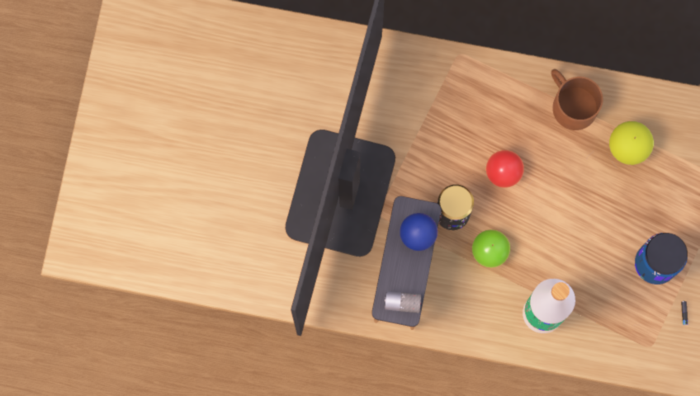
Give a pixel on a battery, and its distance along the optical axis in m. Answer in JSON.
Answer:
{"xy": [403, 302], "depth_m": 3.220}

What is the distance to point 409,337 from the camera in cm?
344.3

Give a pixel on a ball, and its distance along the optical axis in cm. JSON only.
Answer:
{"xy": [418, 232], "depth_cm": 321.0}

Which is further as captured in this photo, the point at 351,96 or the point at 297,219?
the point at 297,219

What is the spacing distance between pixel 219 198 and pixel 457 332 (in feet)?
1.689

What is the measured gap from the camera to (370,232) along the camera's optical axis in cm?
347.0

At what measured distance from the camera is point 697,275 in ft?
11.364

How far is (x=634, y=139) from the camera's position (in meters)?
3.434

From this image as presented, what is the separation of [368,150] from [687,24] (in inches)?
32.29

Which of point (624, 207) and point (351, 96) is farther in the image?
point (624, 207)

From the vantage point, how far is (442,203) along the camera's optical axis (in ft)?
11.042

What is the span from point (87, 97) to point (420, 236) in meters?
0.747

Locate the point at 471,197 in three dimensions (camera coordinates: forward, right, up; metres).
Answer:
(3.369, 0.222, 0.001)

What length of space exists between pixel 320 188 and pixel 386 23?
91.0 cm

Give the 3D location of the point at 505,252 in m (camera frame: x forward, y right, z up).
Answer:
(3.417, 0.288, -0.100)

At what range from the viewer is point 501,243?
3.412m

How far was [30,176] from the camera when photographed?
4297 mm

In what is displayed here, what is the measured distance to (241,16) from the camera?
11.681 feet
